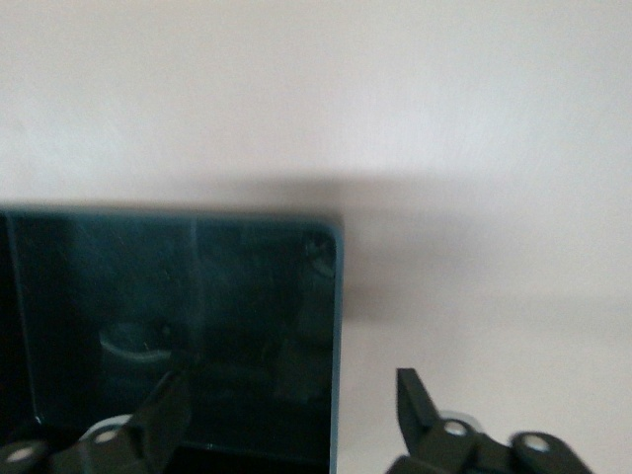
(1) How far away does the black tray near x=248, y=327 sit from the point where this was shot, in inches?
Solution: About 12.7 inches
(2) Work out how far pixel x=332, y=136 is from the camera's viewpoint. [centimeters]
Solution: About 28.5 centimeters
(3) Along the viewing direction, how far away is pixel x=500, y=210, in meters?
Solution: About 0.274 meters
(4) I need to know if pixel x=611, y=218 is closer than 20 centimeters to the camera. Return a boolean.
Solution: False
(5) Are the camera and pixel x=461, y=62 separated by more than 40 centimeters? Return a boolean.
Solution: False
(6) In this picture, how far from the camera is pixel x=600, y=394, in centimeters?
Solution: About 28.6 centimeters
